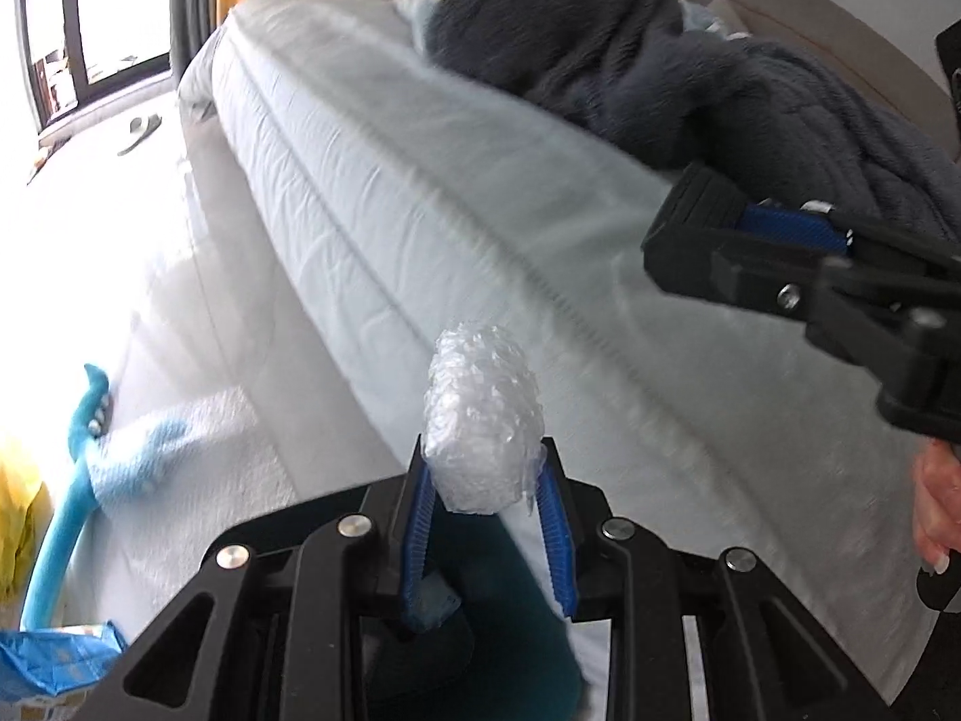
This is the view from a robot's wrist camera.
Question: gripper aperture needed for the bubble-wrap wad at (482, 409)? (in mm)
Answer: 32 mm or so.

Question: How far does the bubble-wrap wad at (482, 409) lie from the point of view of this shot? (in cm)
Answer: Roughly 11 cm from the viewpoint.

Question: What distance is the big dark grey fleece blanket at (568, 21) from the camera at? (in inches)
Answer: It's about 9 in away.

